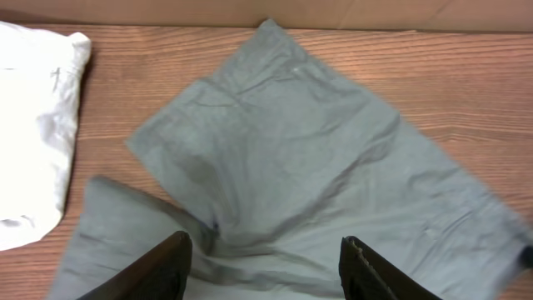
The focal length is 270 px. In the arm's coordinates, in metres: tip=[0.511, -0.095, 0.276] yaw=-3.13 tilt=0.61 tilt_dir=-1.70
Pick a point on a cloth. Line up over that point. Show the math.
Cloth: at (43, 57)
Going straight down, the gripper lands at: (246, 205)
Gap right in the image: about -0.236 m
Gap up in the image: about 0.168 m
Image right, in the arm's axes = (cos(yaw), sin(yaw)) = (cos(-3.13), sin(-3.13)) = (-1.000, -0.012)
Image up, in the arm's axes = (-sin(yaw), cos(yaw)) = (0.012, -1.000)
Move = gap right * image right + gap up * image up = -0.236 * (-1.000, -0.012) + 0.168 * (0.012, -1.000) = (0.238, -0.165) m
Target = tip + move = (0.511, -0.095) + (0.238, -0.165) = (0.749, -0.260) m
Distance to move = sqrt(0.238^2 + (-0.165)^2) = 0.290 m
Lined up to begin with (within 0.02 m)? 0.290 >= 0.02, so no
